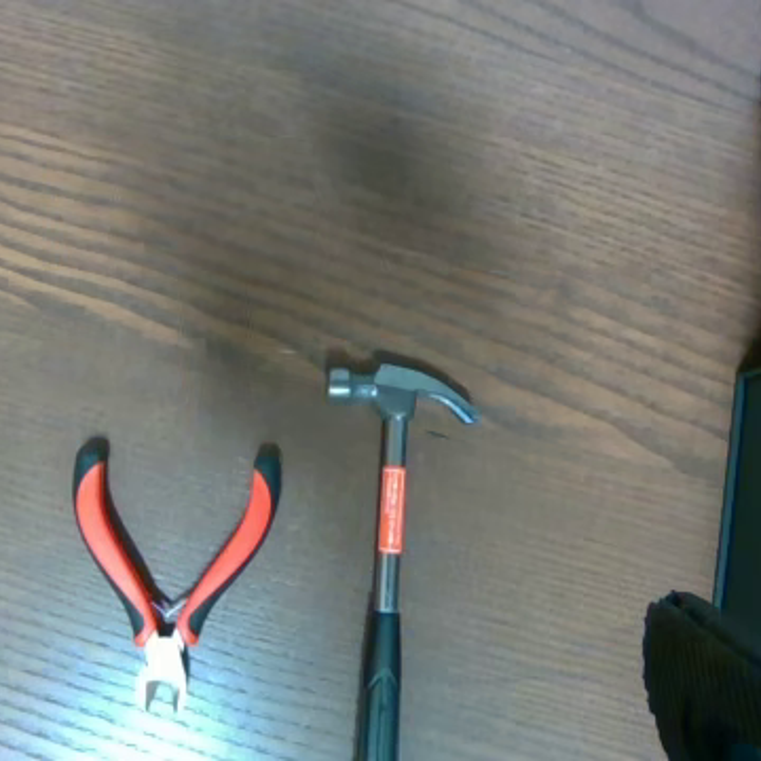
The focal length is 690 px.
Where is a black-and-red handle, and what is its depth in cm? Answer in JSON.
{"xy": [244, 542], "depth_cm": 28.0}
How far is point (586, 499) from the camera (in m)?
0.306
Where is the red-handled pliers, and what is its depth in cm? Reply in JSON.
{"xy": [165, 620], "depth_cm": 27.6}
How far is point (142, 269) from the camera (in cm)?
30.6
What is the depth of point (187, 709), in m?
0.276
